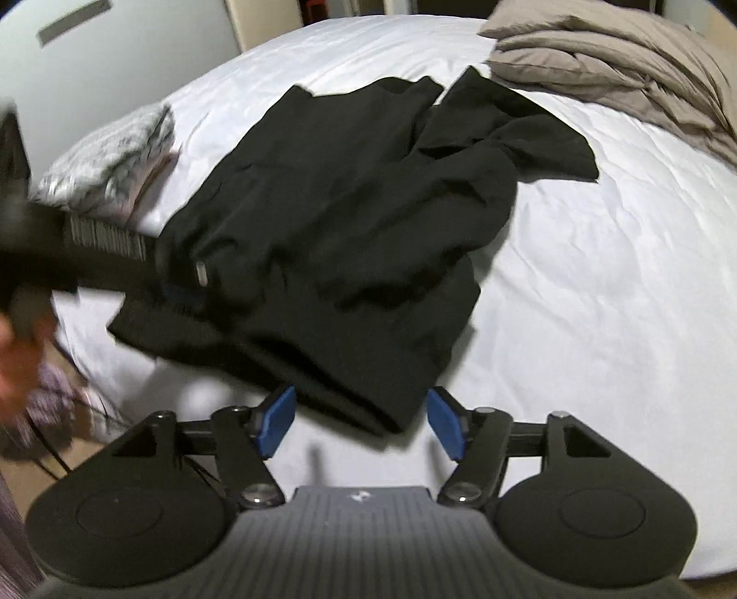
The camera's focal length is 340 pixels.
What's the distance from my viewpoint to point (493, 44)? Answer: 67.9 cm.
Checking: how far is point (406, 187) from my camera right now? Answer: 27.2 cm.
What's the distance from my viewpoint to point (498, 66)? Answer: 47.0 cm.
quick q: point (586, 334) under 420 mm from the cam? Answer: Yes.
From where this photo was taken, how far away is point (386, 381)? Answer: 16.7 cm.
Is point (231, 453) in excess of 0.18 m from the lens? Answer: No.
